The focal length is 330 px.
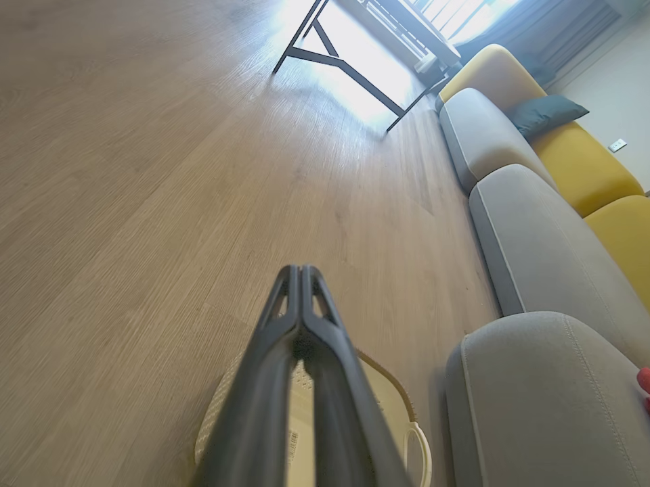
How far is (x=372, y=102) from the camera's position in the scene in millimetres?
1795

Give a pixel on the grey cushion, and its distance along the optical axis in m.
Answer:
[542, 406], 0.581 m

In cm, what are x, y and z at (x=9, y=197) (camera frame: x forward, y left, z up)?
(47.9, 49.5, 7.2)

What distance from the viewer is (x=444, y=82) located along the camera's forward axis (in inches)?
108.93

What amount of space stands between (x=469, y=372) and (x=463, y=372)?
19 millimetres

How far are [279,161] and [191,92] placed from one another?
31.1cm

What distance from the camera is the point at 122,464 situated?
393 mm

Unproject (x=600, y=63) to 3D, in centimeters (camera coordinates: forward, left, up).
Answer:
(262.3, -222.3, 145.8)

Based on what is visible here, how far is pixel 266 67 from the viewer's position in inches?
49.59

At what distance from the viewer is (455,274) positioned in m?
1.236

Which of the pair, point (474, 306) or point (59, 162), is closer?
point (59, 162)

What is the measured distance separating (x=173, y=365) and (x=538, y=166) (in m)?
1.996

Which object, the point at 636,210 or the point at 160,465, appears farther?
the point at 636,210

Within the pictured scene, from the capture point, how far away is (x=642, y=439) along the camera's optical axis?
0.490m

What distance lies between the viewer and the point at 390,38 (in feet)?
9.804

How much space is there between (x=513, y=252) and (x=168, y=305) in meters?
1.259

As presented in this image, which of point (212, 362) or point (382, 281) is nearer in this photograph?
point (212, 362)

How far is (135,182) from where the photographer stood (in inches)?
24.82
